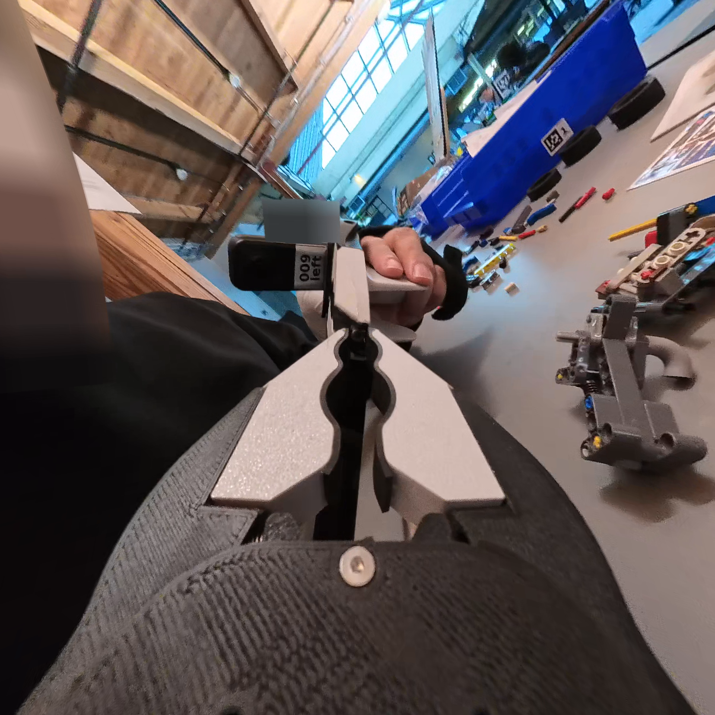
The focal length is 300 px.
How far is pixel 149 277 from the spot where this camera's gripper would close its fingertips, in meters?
0.905

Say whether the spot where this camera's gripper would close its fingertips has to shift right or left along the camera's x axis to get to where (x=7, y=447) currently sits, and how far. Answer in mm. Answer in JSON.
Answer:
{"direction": "left", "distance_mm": 218}

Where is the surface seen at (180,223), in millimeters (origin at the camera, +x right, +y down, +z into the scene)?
(-2671, -2020, 4515)

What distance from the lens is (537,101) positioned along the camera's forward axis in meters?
0.435

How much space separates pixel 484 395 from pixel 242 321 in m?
0.334

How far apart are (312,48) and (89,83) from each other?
116.37 inches

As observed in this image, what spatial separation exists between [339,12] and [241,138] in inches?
79.80

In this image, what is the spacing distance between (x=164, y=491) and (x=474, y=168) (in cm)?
56.2

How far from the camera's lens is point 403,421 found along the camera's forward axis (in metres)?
0.082

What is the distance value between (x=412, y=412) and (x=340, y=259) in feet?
0.379

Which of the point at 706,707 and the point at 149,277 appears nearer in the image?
the point at 706,707

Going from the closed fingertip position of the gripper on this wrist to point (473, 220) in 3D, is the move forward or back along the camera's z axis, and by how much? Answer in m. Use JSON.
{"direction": "forward", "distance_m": 0.387}

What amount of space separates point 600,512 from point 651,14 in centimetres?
714.7

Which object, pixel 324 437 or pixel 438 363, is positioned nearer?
pixel 324 437

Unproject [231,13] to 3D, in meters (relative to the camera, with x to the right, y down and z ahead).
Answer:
(-1.276, -3.490, 3.044)

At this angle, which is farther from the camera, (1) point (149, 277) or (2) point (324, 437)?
(1) point (149, 277)

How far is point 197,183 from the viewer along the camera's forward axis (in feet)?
14.376

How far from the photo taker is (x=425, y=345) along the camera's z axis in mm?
370

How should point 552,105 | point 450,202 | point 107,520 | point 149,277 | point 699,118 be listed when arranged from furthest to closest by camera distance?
point 149,277 → point 450,202 → point 552,105 → point 699,118 → point 107,520

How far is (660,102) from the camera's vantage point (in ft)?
1.086

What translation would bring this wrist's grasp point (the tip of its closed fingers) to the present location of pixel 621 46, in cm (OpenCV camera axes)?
(36.3, -41.4, 26.0)

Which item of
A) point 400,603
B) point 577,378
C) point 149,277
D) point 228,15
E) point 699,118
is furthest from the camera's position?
point 228,15

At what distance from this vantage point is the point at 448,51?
487.0 centimetres

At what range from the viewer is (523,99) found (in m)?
0.584

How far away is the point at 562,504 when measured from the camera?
63 millimetres

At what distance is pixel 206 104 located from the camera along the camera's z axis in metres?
3.587

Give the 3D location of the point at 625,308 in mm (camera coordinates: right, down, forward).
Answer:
(108, -20, 121)
